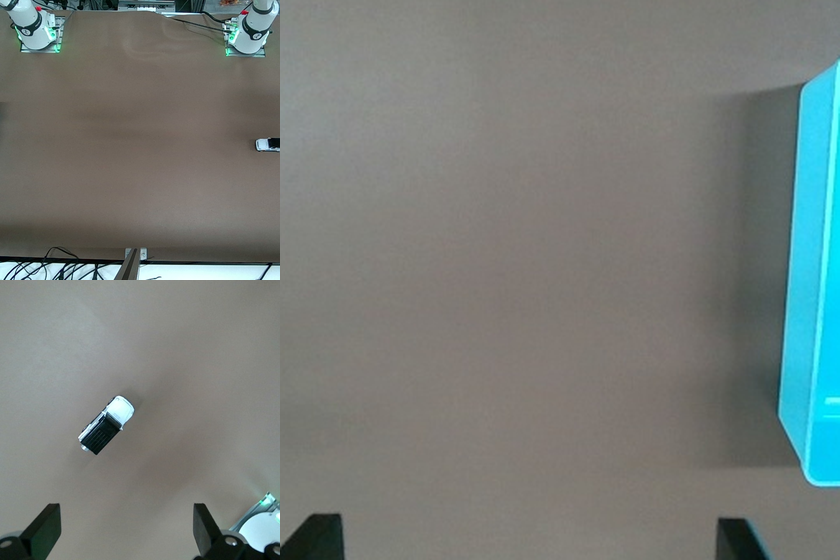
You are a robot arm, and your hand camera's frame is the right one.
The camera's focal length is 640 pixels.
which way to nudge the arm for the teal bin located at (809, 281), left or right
Right
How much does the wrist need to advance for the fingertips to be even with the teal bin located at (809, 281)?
28.8 cm
